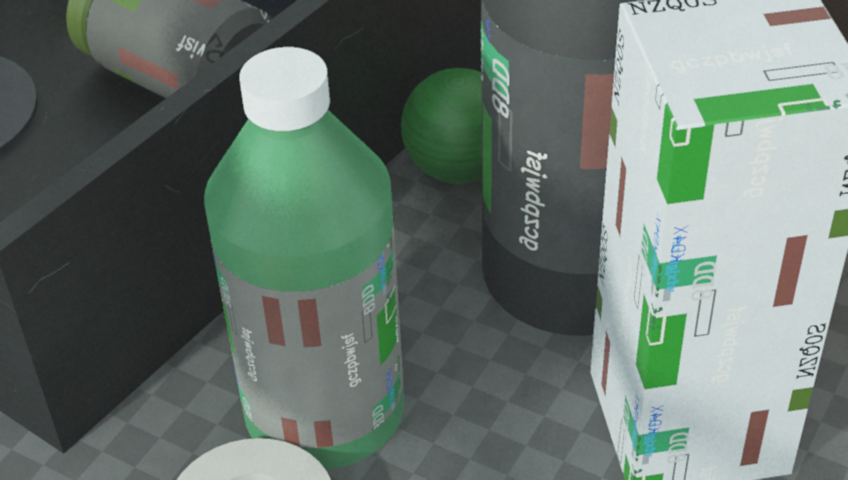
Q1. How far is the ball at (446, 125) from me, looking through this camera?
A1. approximately 68 cm

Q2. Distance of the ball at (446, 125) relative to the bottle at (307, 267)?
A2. approximately 19 cm

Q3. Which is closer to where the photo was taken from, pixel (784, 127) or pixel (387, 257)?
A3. pixel (784, 127)

